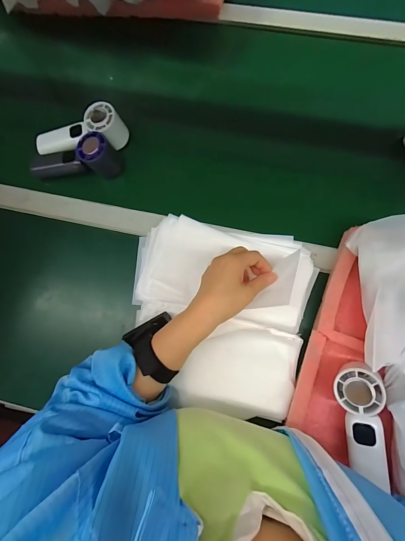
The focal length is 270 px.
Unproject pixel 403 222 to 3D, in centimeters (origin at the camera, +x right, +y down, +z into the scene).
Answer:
(26.3, -6.2, 35.6)

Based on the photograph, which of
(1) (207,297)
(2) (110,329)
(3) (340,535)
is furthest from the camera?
(2) (110,329)

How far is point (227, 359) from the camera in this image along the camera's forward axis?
1.279 ft

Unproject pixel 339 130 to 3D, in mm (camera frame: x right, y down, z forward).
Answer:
(283, -290, 564)

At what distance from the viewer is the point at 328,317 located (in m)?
0.384

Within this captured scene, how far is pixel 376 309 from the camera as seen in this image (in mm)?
345

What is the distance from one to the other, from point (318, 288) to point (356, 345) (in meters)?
0.091

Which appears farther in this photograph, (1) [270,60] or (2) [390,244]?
(1) [270,60]

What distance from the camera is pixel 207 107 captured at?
0.597m

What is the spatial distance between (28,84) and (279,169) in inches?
22.99

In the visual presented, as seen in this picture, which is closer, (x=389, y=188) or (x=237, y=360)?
(x=237, y=360)

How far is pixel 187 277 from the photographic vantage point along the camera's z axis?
1.402ft

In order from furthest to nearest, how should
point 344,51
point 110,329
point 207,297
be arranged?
point 344,51 > point 110,329 > point 207,297

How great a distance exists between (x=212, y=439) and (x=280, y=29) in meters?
0.693

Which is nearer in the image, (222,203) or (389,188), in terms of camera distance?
(389,188)

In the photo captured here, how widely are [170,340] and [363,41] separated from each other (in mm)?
615

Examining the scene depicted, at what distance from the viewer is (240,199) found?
651 mm

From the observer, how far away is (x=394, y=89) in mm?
499

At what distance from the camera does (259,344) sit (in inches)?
15.41

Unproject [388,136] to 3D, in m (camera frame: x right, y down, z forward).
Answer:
(0.354, -0.255, 0.520)

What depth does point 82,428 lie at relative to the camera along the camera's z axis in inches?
10.58

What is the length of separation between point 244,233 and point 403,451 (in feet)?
1.118

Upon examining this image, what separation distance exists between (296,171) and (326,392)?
0.463 metres
